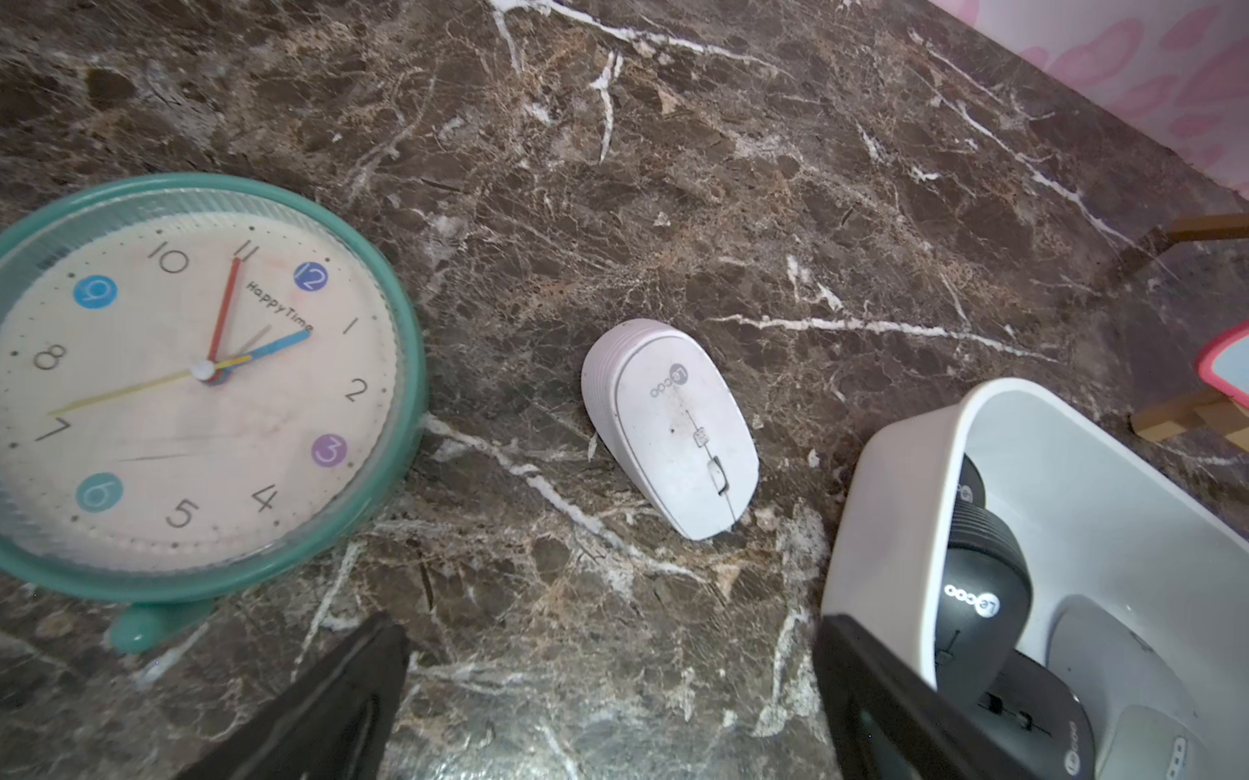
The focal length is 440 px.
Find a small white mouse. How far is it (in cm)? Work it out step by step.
Location: (665, 415)
Edges: (608, 331), (738, 517)
Size in the image = sqrt((738 - 608)^2 + (517 - 331)^2) = 227 px
Physical size: about 9.8 cm
Distance from the camera = focal length * physical size / size in the image = 440 * 9.8 / 227 = 19.0 cm
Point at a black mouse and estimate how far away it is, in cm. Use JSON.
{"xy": [986, 586], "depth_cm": 17.2}
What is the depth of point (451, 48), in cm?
22.5
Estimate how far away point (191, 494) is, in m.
0.131
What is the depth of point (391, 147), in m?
0.204
